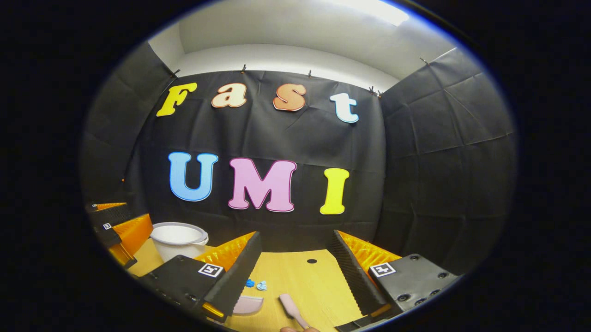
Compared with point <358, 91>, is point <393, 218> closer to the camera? yes
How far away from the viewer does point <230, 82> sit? 78.1 cm
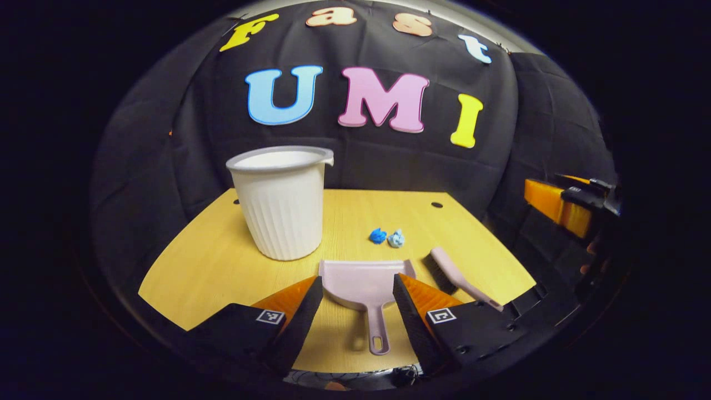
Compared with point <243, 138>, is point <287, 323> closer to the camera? yes
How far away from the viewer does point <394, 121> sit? 51.1 cm
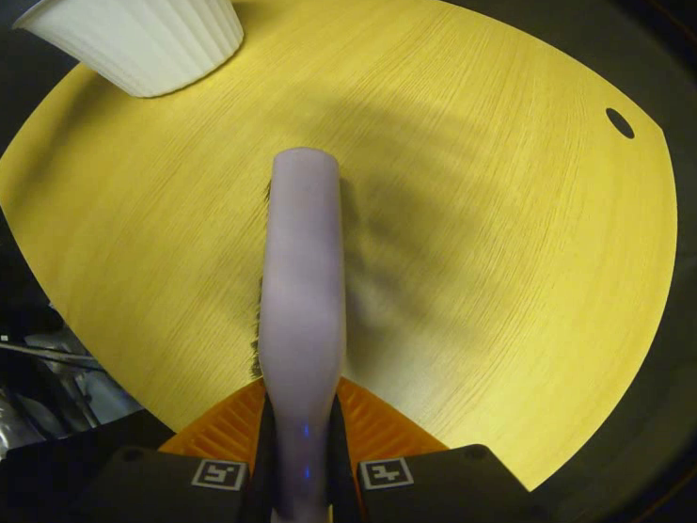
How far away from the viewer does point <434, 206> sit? 19.0 cm
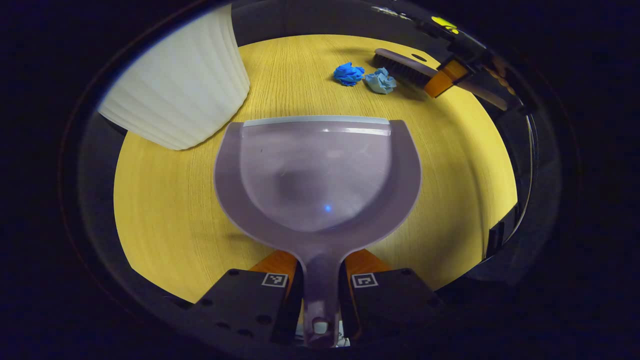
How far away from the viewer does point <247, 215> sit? 13.0 cm
